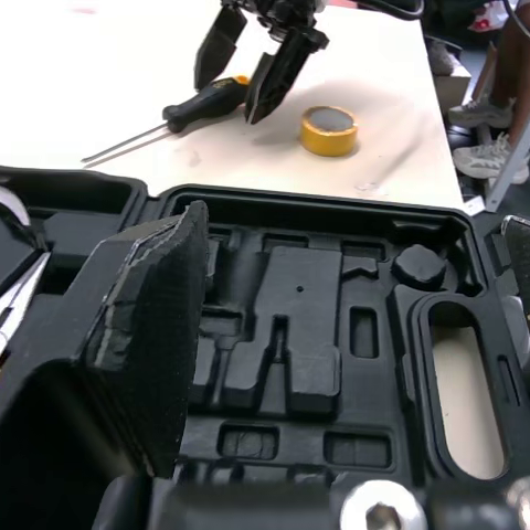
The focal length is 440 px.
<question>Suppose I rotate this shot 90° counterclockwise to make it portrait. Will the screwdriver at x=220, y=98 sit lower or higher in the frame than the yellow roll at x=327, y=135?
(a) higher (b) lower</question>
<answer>(b) lower</answer>
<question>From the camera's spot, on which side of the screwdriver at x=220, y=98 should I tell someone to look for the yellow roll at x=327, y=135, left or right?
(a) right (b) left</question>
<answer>(a) right</answer>
